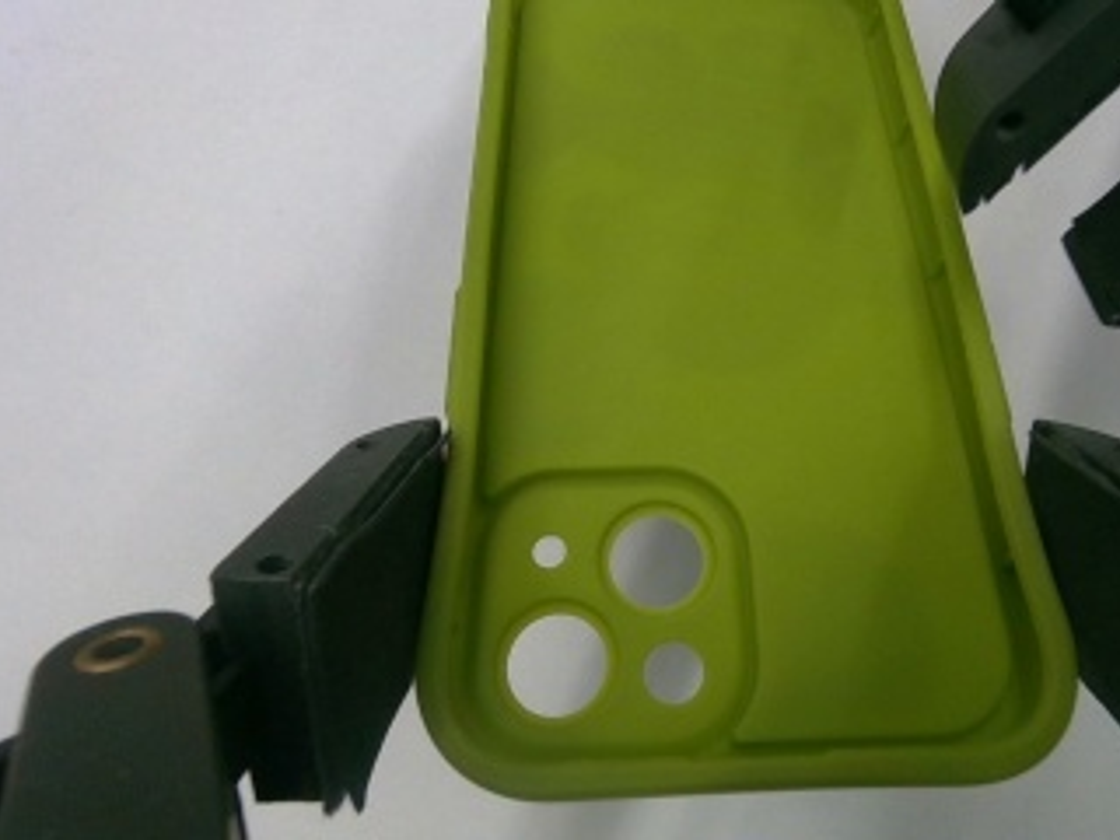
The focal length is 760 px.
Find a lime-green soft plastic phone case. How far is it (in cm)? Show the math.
Pixel: (726, 383)
Opposite edges: (449, 399), (1002, 399)
Size in pixels = 1002 − 449 = 553 px
True size ≈ 6.7 cm
Depth = focal length × true size / size in pixels = 760 × 6.7 / 553 = 9.2 cm
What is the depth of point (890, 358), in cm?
9.9
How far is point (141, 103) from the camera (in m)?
0.225
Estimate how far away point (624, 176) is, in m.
0.115
